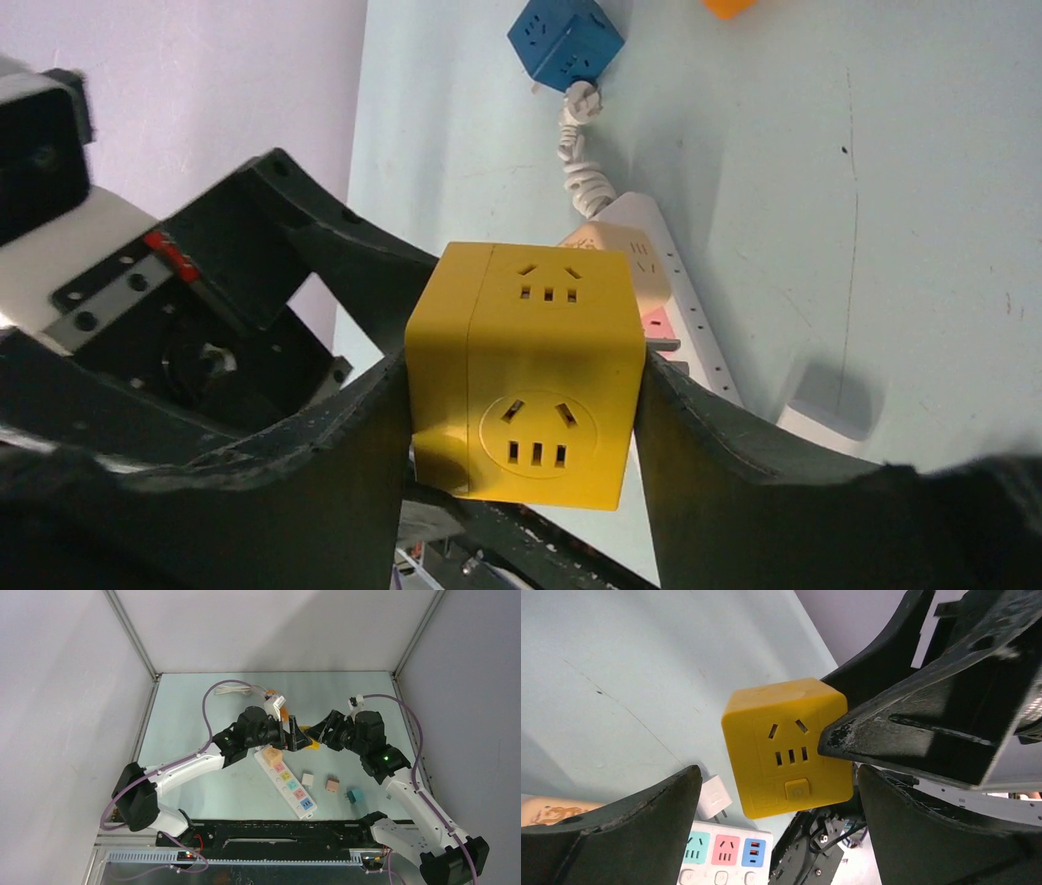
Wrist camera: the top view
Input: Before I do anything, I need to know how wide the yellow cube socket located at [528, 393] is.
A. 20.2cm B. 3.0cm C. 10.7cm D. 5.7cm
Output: D.
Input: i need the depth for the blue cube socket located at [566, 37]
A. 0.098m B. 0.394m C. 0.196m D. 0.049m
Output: B.
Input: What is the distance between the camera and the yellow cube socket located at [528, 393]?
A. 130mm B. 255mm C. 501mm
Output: A.
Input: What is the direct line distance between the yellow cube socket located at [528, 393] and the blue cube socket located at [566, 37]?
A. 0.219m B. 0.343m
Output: B.
